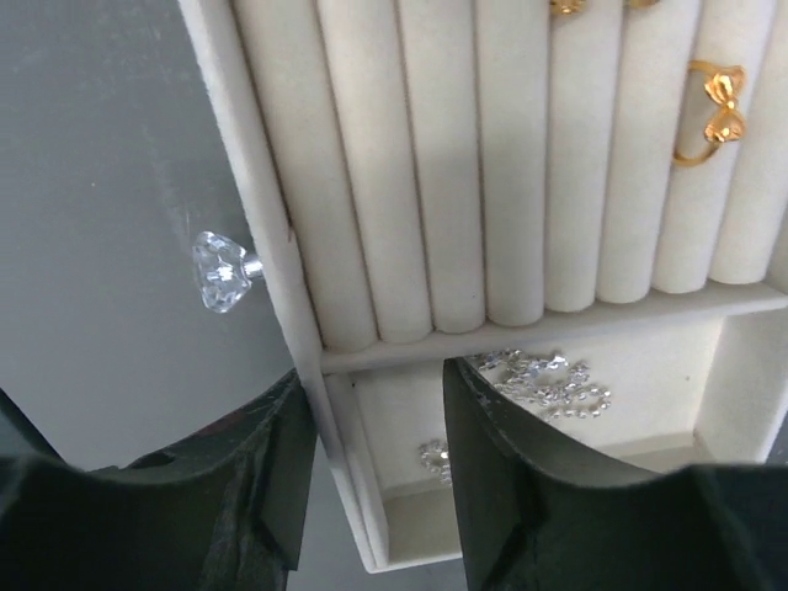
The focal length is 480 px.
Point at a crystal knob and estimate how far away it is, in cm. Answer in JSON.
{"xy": [228, 270], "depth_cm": 13.0}
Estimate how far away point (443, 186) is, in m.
0.10
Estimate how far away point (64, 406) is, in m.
0.15
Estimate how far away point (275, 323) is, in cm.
14.1
